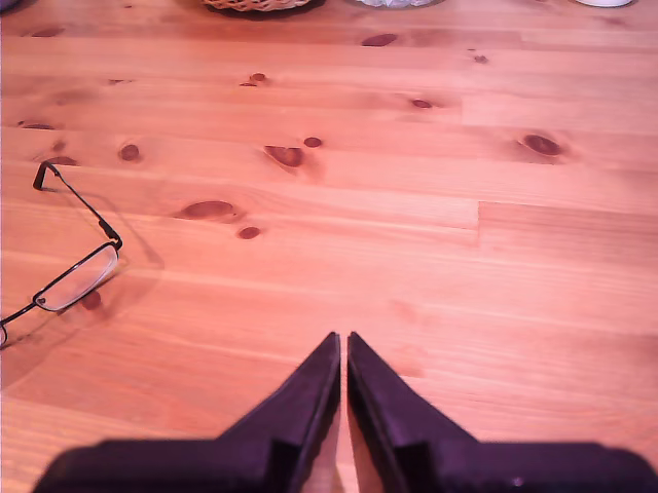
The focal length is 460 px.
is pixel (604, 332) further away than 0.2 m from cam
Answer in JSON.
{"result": true}
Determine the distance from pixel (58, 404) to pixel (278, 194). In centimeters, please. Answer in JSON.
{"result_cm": 18.5}
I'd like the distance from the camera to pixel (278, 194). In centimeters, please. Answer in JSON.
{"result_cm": 33.9}
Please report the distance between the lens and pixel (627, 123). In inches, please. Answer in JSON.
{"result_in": 14.6}
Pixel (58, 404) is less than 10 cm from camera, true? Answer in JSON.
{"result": false}
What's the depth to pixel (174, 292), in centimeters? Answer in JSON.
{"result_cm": 28.3}
